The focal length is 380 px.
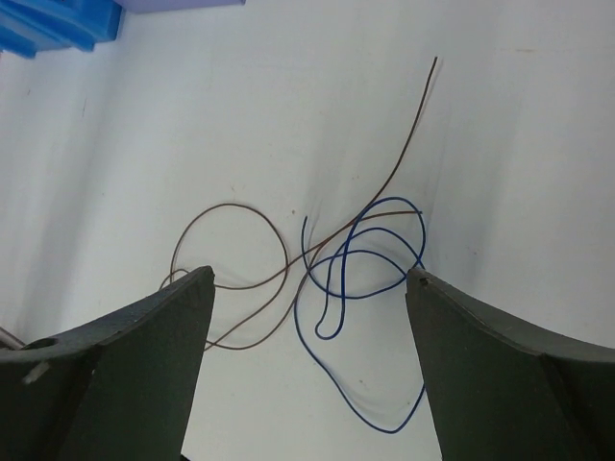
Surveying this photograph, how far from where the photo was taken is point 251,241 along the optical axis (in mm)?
336

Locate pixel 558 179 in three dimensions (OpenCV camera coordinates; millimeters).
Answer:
(157, -34, 236)

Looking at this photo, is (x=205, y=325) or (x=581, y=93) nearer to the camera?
(x=205, y=325)

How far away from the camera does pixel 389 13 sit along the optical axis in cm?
29.7

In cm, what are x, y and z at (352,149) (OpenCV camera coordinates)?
(3.2, -6.7, 30.1)

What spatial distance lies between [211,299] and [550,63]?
0.845 ft

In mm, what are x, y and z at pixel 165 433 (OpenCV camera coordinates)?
(-39, 54, 100)

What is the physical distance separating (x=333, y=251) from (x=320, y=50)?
174 mm

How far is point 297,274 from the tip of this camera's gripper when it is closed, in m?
0.16

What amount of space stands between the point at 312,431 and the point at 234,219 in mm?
191

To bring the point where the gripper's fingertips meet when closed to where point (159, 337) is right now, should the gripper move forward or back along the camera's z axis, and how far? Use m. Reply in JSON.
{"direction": "back", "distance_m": 0.053}

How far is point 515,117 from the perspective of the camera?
25.0 centimetres

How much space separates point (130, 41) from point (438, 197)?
1.323 feet

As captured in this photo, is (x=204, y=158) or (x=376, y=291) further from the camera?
(x=204, y=158)

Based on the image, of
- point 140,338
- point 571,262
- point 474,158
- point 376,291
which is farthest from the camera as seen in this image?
point 376,291

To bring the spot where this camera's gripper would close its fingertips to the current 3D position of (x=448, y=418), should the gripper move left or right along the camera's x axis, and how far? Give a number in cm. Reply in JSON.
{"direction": "right", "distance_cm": 3.9}

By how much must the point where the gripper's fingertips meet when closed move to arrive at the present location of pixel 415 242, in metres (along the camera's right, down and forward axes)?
(0.076, -0.010, 0.123)

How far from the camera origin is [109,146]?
0.44 metres

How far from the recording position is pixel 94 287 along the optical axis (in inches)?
16.82

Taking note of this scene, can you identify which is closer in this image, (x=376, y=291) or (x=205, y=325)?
(x=205, y=325)

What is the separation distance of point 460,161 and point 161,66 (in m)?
0.34

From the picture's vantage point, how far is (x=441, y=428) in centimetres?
11.0

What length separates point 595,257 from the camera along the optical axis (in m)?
0.22

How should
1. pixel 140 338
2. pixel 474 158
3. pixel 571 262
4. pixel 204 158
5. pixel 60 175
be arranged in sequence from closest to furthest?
pixel 140 338
pixel 571 262
pixel 474 158
pixel 204 158
pixel 60 175

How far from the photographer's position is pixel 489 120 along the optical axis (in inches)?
10.12

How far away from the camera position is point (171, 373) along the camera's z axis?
10.5 cm

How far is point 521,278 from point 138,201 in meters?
0.37
